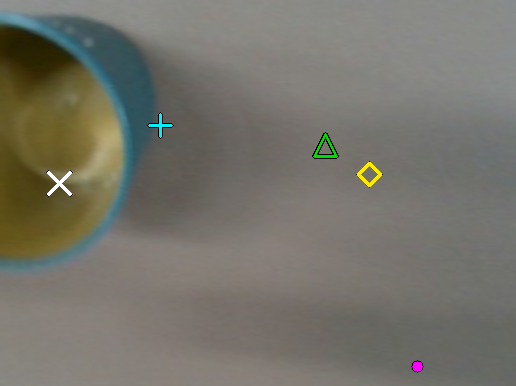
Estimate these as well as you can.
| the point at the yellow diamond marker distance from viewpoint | 12 inches |
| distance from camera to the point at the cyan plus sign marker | 12 inches |
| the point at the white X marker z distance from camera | 12 inches |
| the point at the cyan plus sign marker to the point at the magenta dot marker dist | 7 inches |
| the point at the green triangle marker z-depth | 12 inches |
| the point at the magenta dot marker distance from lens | 13 inches |
